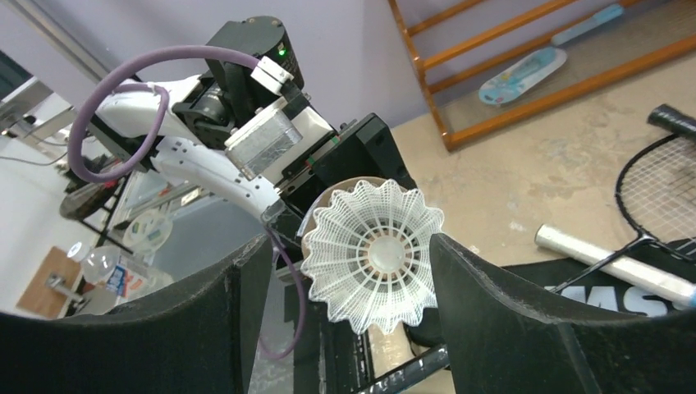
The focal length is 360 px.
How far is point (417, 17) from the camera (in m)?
0.637
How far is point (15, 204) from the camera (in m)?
2.253
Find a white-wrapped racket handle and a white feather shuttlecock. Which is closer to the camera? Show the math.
White-wrapped racket handle: pixel (656, 281), depth ≈ 37.4 cm
White feather shuttlecock: pixel (366, 264), depth ≈ 16.4 cm
Comparison: 16.4 < 37.4
Closer to the camera: white feather shuttlecock
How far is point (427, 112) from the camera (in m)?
0.794
